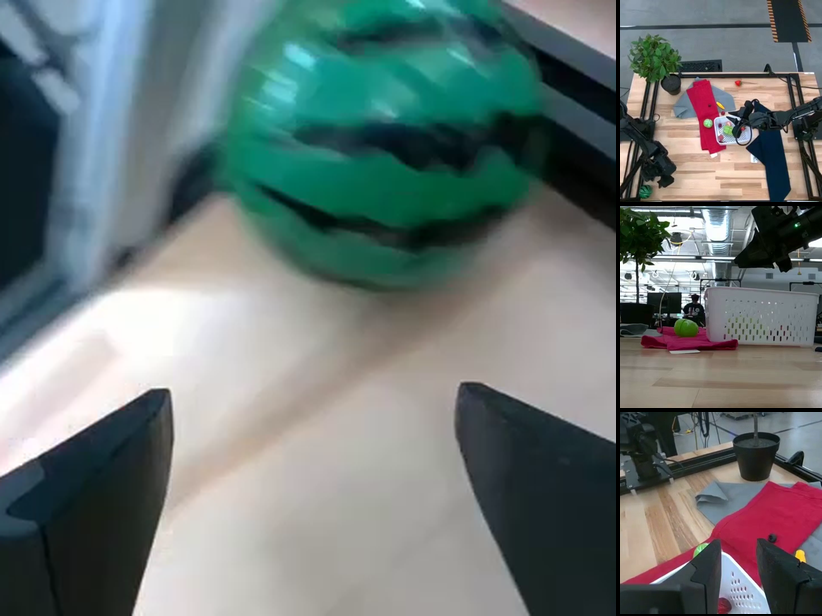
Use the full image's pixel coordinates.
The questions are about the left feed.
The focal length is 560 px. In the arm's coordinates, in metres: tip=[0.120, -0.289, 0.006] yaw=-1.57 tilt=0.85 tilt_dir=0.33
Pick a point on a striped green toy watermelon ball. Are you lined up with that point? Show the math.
Striped green toy watermelon ball: pixel (389, 159)
Spot straight below the gripper: (333, 430)
Offset right in the image ~ 0.022 m
Offset up in the image ~ 0.033 m
Image right, in the arm's axes = (cos(yaw), sin(yaw)) = (cos(-1.57), sin(-1.57)) = (0.001, -1.000)
Image up, in the arm's axes = (-sin(yaw), cos(yaw)) = (1.000, 0.001)
Move = offset right * image right + offset up * image up = 0.022 * (0.001, -1.000) + 0.033 * (1.000, 0.001) = (0.033, -0.022) m
Target = tip + move = (0.120, -0.289) + (0.033, -0.022) = (0.153, -0.311) m
Length of the move = sqrt(0.033**2 + (-0.022)**2) = 0.040 m
Lined up (within 0.02 m)? 0.040 >= 0.02, so no
